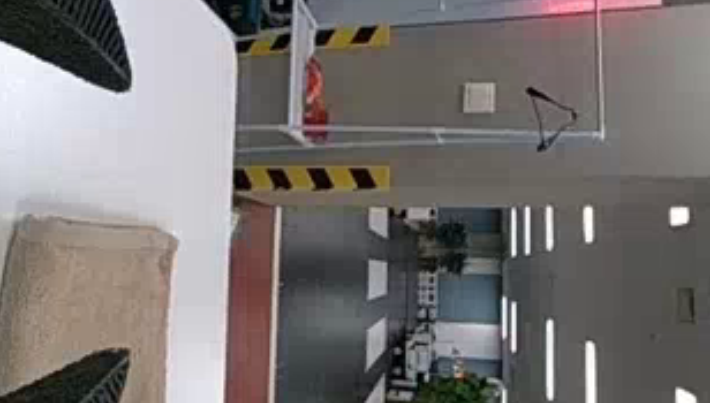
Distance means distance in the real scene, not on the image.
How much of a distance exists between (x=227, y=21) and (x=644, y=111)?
5.948 feet

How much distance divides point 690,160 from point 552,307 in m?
6.826

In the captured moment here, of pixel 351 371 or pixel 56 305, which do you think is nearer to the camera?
pixel 56 305

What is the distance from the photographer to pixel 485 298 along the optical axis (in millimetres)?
12264

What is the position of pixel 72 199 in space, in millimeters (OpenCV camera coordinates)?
(-189, -2, 324)

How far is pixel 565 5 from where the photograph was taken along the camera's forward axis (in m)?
2.117

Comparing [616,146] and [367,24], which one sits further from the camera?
[367,24]

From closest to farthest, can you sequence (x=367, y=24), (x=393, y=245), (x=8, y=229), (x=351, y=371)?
(x=8, y=229), (x=367, y=24), (x=351, y=371), (x=393, y=245)

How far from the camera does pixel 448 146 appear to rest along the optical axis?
2.103 m

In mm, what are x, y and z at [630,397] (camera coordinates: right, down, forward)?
(2557, 1827, 4678)

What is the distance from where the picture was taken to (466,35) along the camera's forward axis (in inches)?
84.74

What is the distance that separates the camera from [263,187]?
2.262 meters

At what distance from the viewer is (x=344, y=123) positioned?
2.202 meters

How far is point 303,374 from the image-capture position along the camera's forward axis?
3.684 meters

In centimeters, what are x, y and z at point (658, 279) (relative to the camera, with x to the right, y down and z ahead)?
(244.7, 63.8, 411.9)

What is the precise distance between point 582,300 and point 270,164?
5480mm

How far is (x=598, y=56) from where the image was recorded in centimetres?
190.4

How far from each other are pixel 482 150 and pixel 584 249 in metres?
4.967

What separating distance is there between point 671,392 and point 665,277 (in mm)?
871

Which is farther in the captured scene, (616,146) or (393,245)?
(393,245)

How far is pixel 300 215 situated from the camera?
3.688 metres

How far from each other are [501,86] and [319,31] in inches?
33.09

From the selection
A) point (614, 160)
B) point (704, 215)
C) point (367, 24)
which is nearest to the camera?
point (614, 160)
